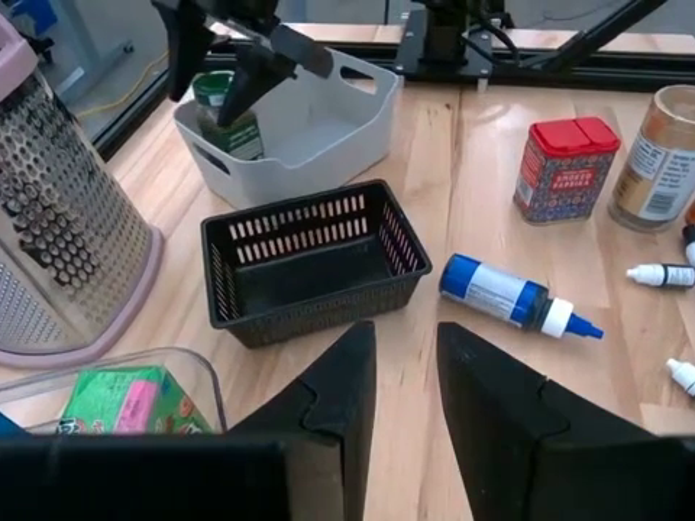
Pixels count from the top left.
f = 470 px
The width across the red paprika can works out to seven centimetres.
Edge to edge, the black basket spans sixteen centimetres.
Comparing the green-lidded jar with the red paprika can, the nearer to the camera is the red paprika can.
